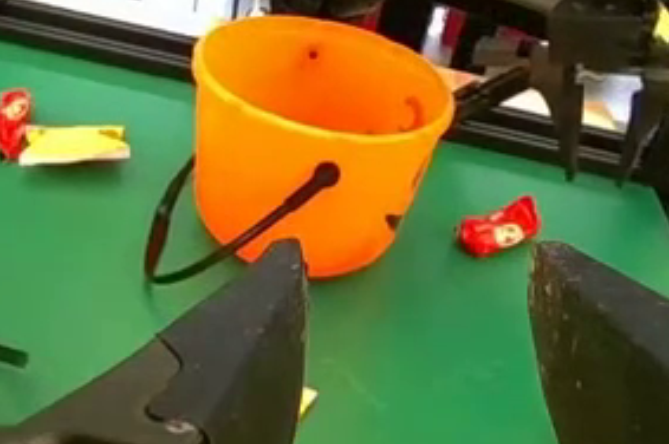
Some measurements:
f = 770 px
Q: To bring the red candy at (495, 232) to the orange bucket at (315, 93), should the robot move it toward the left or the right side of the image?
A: Left.
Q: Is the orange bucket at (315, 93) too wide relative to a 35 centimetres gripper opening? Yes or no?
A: No.
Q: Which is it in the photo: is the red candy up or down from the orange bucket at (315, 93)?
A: Down.
